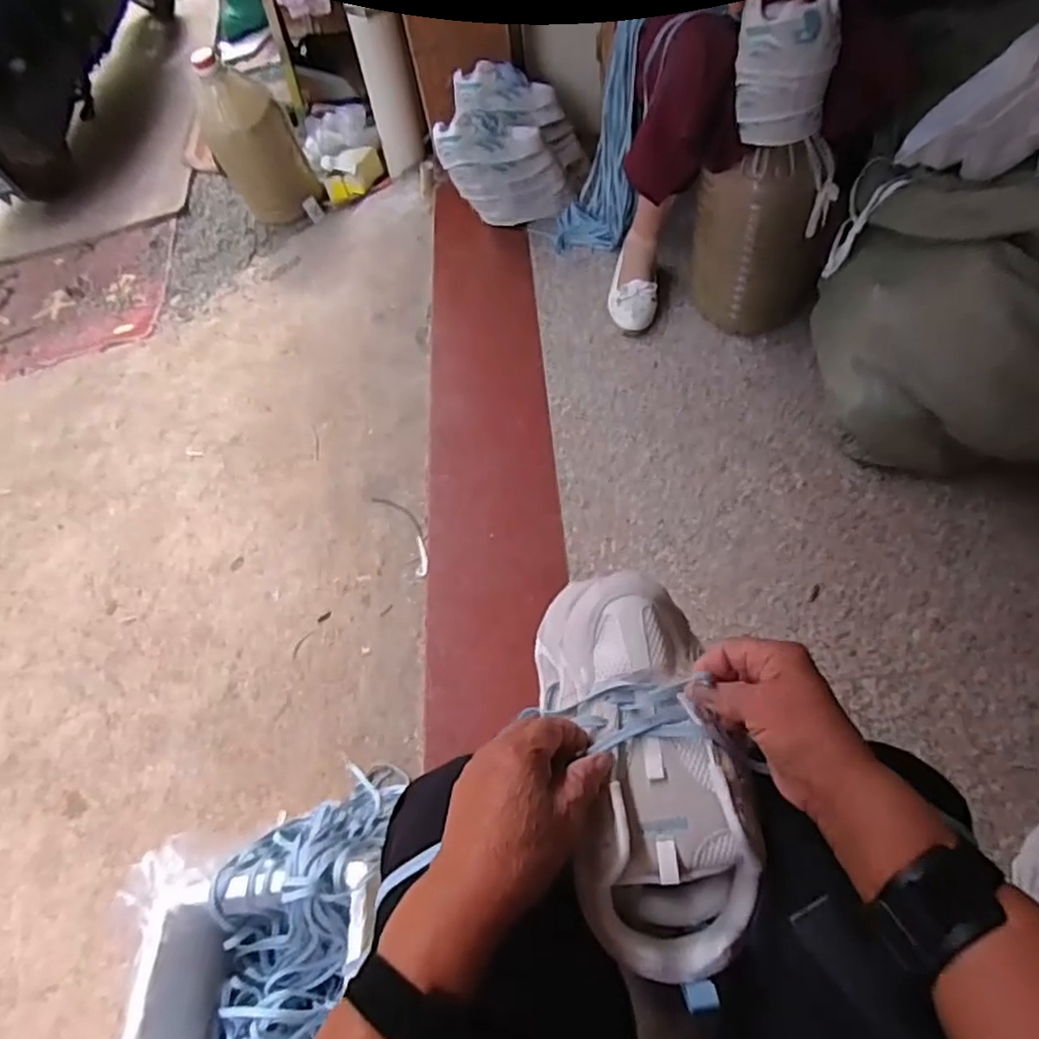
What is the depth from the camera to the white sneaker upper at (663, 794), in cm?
44.0
